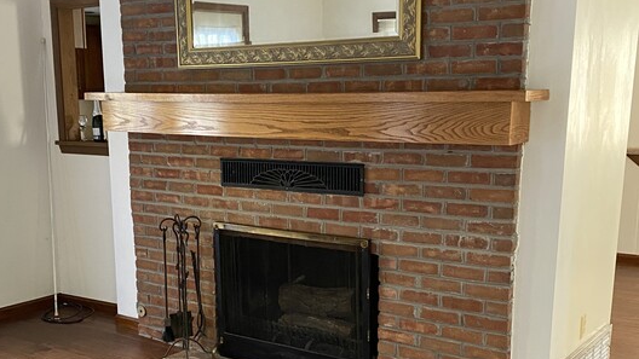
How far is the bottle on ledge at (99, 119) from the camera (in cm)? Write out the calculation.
Edge pixels: (96, 100), (100, 141)
True size ≈ 25.2 cm
Size in the image = √((100 − 96)² + (141 − 100)²) = 41 px
Focal length ≈ 790 px
Depth = focal length × true size / size in the image = 790 × 25.2 / 41 = 485.6 cm
